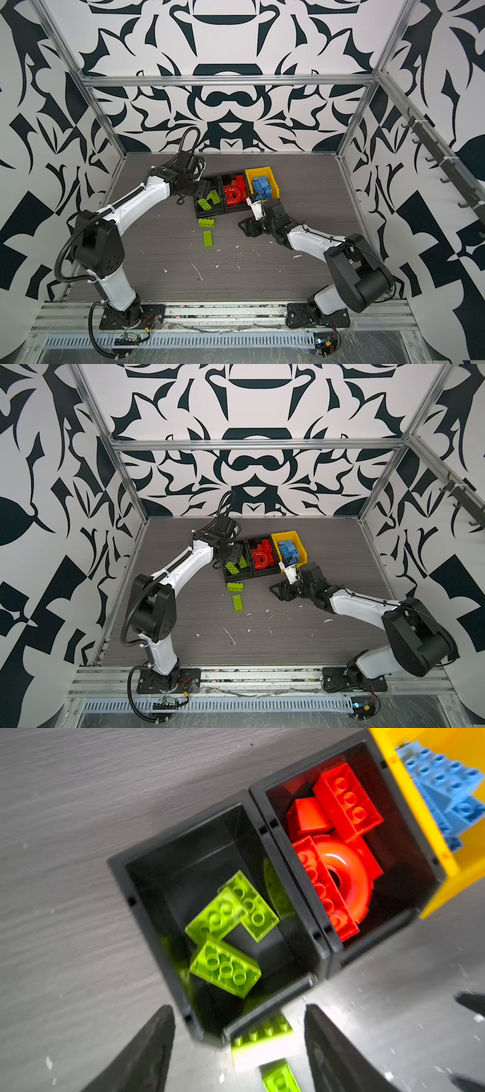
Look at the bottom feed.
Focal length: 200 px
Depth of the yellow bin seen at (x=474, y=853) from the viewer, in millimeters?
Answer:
233
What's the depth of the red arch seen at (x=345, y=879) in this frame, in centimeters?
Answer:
20.8
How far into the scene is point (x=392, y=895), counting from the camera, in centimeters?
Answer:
22.7
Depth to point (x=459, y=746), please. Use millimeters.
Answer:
207
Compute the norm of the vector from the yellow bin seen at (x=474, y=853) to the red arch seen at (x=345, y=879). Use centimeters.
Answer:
16.2
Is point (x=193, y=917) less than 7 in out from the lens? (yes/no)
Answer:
No.
